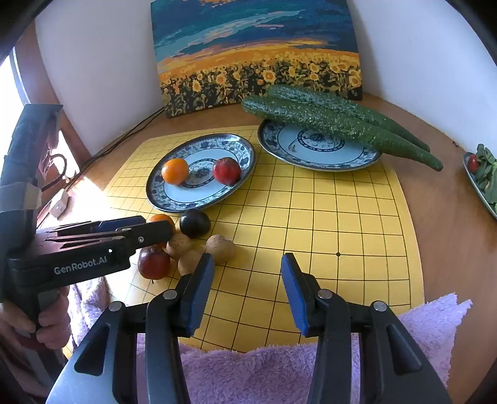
The distance between the lens and the red fruit at <226, 170> is 19.3 cm.
A gripper closing on the red fruit at <226, 170> needs an opening of about 3.0 cm.
Comparing how far the dark fruit at <194, 222> and the sunflower painting at <220, 52> are from the camera, the farther is the sunflower painting.
A straight line from the dark fruit at <194, 222> to the red fruit at <226, 170> would be 6.4 cm long.
